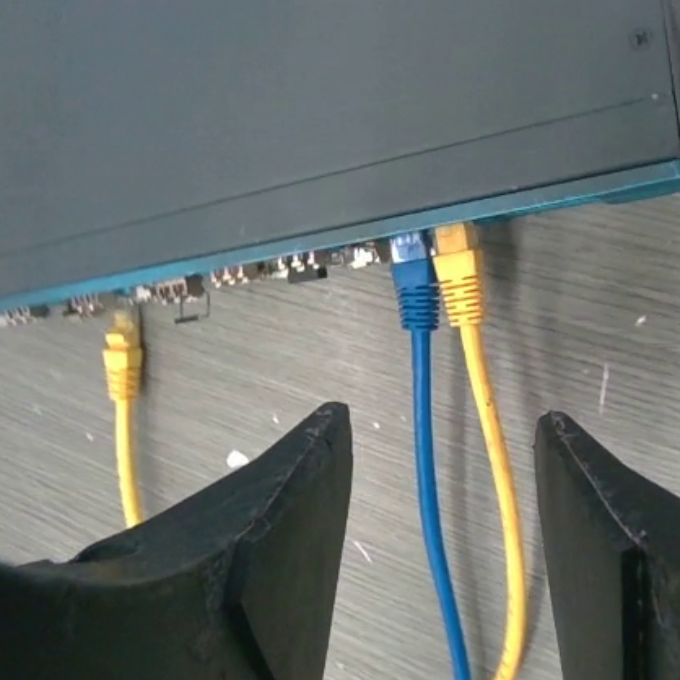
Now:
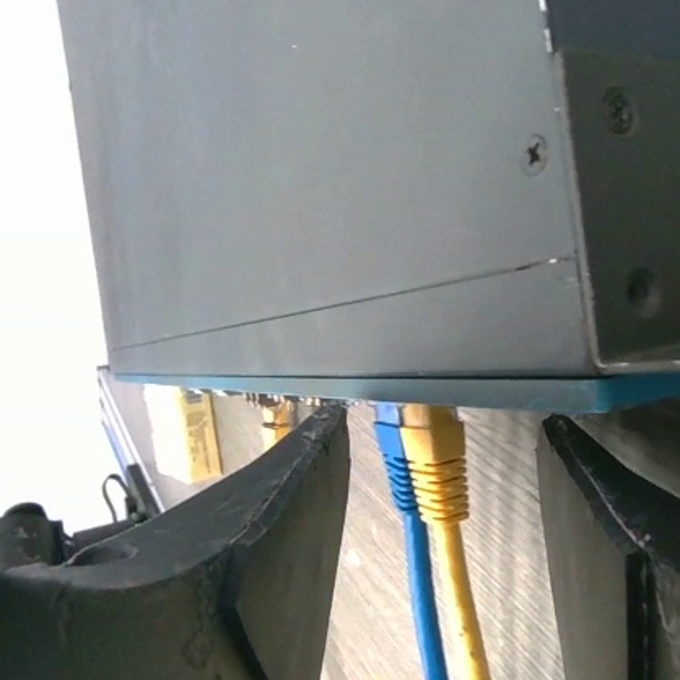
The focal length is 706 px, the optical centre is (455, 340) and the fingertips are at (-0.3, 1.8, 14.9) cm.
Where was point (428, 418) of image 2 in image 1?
[465, 242]
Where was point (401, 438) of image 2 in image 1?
[432, 266]
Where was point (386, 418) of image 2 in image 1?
[413, 257]
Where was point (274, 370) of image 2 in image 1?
[270, 234]
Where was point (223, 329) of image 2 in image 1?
[166, 216]
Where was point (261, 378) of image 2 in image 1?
[238, 250]
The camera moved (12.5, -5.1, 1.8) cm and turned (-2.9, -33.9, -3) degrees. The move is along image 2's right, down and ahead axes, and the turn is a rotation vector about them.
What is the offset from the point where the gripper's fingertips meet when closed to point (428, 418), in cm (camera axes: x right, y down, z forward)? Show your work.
Match in image 1: (465, 242)
Lens distortion: small
With the camera's turn undone = (465, 242) rotated by (2.9, 33.9, 3) degrees = (955, 192)
Disparity in x = 955 - 428 = 527 px
Pixels from centre = 955 - 455 = 500 px
Depth = (focal length * move right - pixels from centre * move ahead) / disparity = (706 * 12.5 - 500 * 1.8) / 527 = (8825 - 900) / 527 = 7925 / 527 = 15.0 cm
Right of the camera = (x - centre x) * depth / focal length = (428 - 455) * 15.0 / 706 = -0.6 cm
Down from the camera = (y - centre y) * depth / focal length = (418 - 340) * 15.0 / 706 = 1.7 cm
From the fingertips = (right, down, depth) - fingertips = (-0.6, 1.7, 15.0) - (-0.3, 1.8, 14.9) = (-0.3, -0.1, 0.1) cm
Would the fingertips close on that exact spot? yes
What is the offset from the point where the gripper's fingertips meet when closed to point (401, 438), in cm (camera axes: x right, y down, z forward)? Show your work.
Match in image 1: (432, 266)
Lens distortion: small
With the camera's turn undone = (432, 266) rotated by (2.9, 33.9, 3) degrees = (905, 223)
Disparity in x = 905 - 401 = 504 px
Pixels from centre = 905 - 455 = 450 px
Depth = (focal length * move right - pixels from centre * move ahead) / disparity = (706 * 12.5 - 450 * 1.8) / 504 = (8825 - 810) / 504 = 8015 / 504 = 15.9 cm
Right of the camera = (x - centre x) * depth / focal length = (401 - 455) * 15.9 / 706 = -1.2 cm
Down from the camera = (y - centre y) * depth / focal length = (438 - 340) * 15.9 / 706 = 2.2 cm
From the fingertips = (right, down, depth) - fingertips = (-1.2, 2.2, 15.9) - (-0.3, 1.8, 14.9) = (-0.9, 0.4, 1.0) cm
Would the fingertips close on that exact spot? yes
